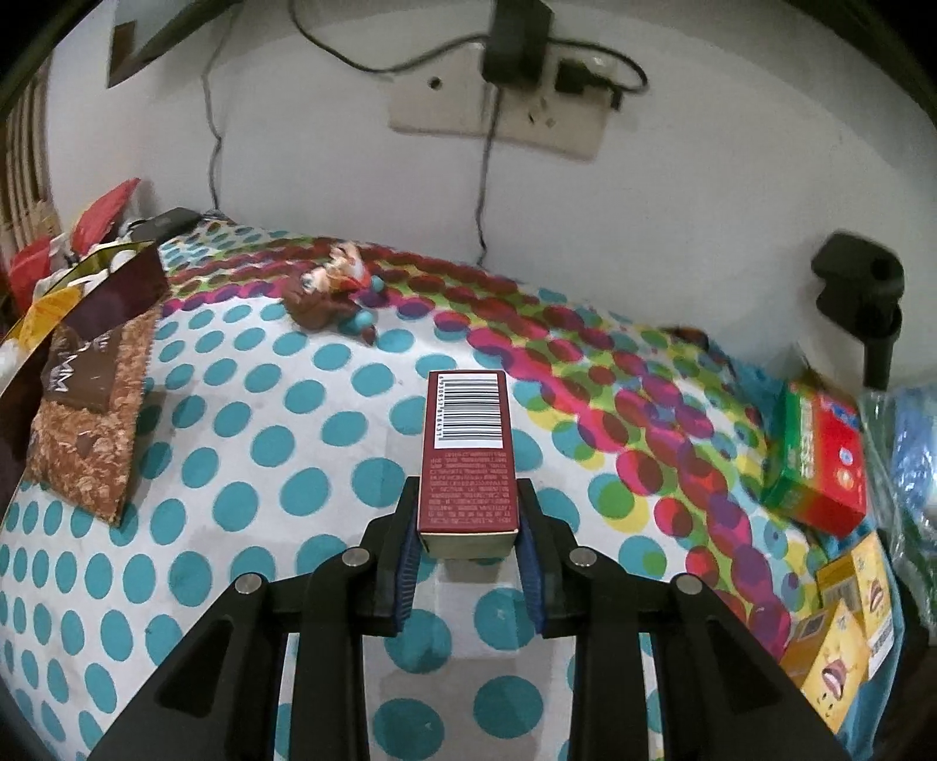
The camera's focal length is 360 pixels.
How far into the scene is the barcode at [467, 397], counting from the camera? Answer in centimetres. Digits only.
12.1
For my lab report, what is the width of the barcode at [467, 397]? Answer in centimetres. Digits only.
2.1
